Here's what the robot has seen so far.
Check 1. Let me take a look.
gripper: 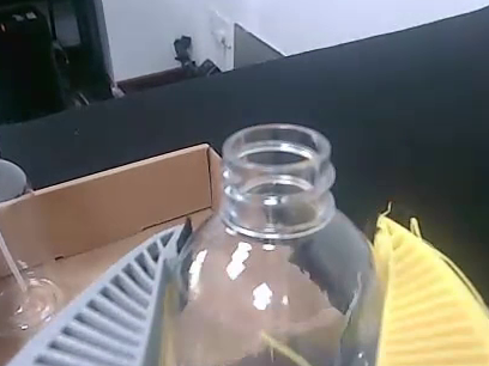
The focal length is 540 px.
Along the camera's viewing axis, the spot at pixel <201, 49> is 66 inches out.
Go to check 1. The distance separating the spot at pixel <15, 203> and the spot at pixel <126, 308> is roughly 8 inches.
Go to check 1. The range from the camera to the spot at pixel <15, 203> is 11 inches.
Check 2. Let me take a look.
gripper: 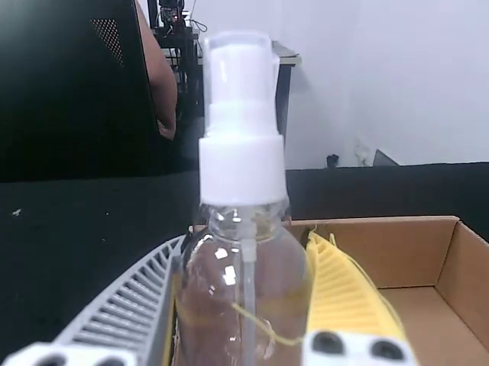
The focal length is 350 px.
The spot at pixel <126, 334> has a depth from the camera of 3 inches.
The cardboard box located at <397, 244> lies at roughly 8 inches from the camera.
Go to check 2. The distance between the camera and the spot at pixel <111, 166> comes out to 24 inches.
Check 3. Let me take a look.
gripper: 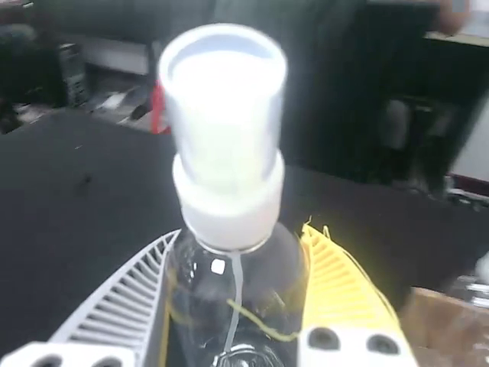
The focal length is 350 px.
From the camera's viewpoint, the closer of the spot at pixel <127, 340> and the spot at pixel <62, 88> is the spot at pixel <127, 340>.
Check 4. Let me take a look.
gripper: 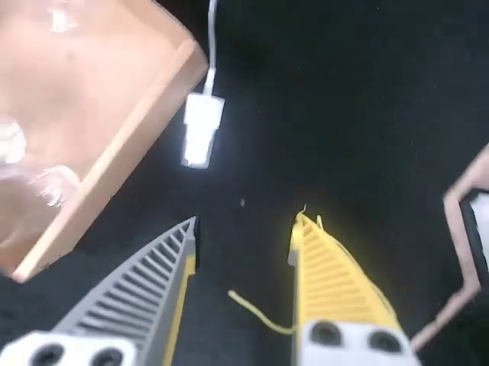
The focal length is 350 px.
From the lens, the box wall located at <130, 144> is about 8 inches away.
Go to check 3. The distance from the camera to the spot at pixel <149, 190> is 15 inches.
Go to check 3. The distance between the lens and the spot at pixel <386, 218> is 14 inches.
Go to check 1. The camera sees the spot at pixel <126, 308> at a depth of 4 inches.
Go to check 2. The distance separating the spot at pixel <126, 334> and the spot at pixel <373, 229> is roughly 6 inches.
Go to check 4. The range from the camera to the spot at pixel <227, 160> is 9 inches.
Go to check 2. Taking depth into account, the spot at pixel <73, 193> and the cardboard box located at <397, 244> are 12 inches apart.
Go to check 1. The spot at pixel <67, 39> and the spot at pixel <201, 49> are 15 inches apart.
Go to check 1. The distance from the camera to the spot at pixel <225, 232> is 4 inches.
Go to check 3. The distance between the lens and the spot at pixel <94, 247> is 13 inches.
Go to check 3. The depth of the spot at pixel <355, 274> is 4 inches.
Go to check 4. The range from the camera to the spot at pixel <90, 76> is 9 inches.
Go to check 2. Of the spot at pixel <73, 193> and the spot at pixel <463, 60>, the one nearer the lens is the spot at pixel <73, 193>.
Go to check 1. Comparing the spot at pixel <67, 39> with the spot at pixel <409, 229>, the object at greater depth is the spot at pixel <67, 39>.
